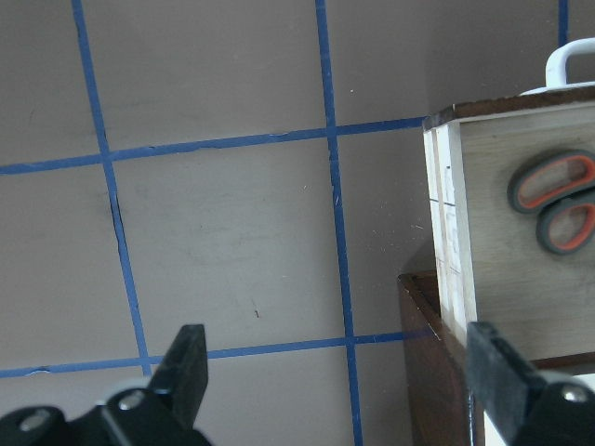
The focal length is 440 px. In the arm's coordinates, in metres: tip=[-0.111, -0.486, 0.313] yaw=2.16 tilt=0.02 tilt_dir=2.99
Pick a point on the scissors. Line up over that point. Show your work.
Scissors: pixel (556, 188)
Spot straight below the gripper: (318, 203)
Error right in the picture ≈ 0.184 m
Error up in the picture ≈ 0.026 m
Picture right, in the arm's axes = (cos(yaw), sin(yaw)) = (cos(2.16), sin(2.16)) = (-0.556, 0.831)
Picture up, in the arm's axes = (-sin(yaw), cos(yaw)) = (-0.831, -0.556)
Move = error right · picture right + error up · picture up = 0.184 · (-0.556, 0.831) + 0.026 · (-0.831, -0.556) = (-0.124, 0.138) m
Goal = tip + move = (-0.111, -0.486) + (-0.124, 0.138) = (-0.235, -0.348) m
Distance to move = √((-0.124)² + 0.138²) = 0.186 m
Lined up before the move (within 0.02 m)? 0.186 ≥ 0.02, so no
